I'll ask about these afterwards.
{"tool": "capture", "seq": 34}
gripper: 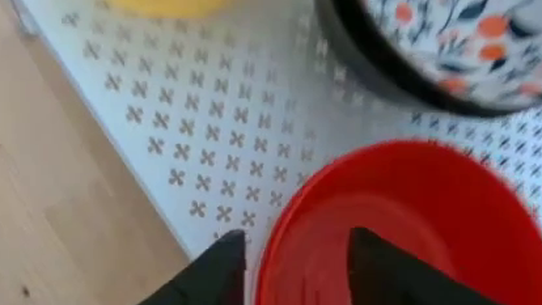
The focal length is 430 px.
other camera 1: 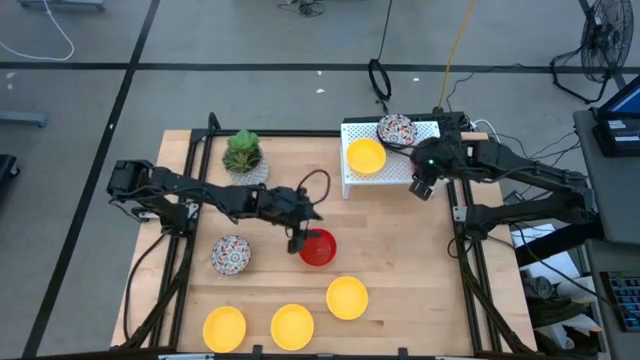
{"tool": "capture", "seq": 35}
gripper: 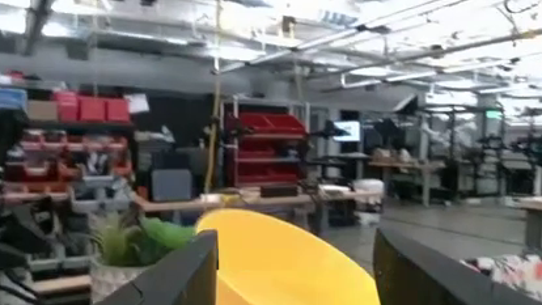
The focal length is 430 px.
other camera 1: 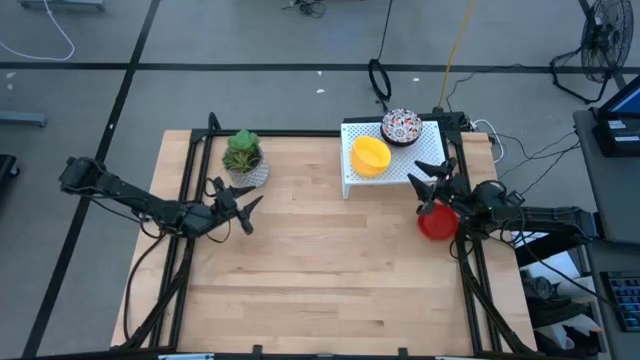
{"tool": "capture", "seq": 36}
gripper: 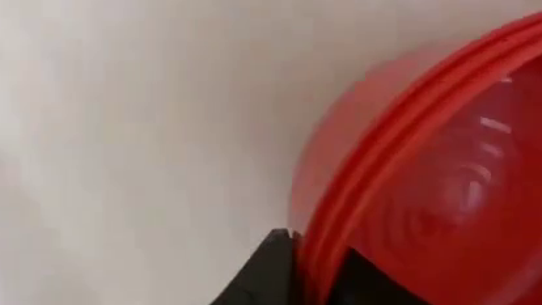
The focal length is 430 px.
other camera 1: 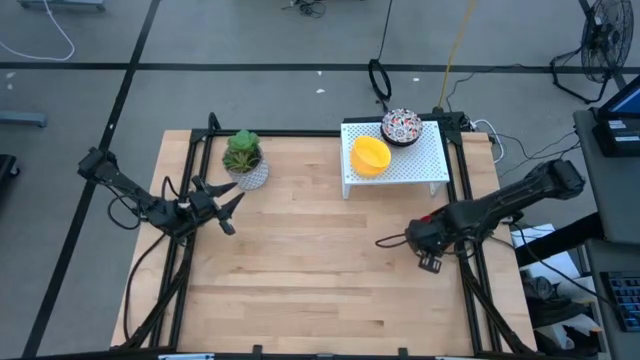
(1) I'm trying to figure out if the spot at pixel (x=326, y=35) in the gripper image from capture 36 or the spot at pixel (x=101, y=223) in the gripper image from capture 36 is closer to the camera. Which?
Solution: the spot at pixel (x=326, y=35) in the gripper image from capture 36
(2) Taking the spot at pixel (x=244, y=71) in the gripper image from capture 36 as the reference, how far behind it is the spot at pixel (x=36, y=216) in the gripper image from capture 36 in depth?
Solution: around 2.6 cm
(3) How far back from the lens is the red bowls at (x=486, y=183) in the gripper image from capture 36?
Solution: around 14.1 cm
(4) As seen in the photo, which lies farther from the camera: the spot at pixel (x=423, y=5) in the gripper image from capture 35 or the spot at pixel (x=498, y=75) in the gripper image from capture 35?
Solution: the spot at pixel (x=498, y=75) in the gripper image from capture 35
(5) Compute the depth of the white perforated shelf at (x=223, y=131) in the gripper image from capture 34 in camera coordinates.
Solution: around 18.5 cm
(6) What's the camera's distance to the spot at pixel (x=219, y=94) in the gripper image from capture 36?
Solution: around 14.5 cm
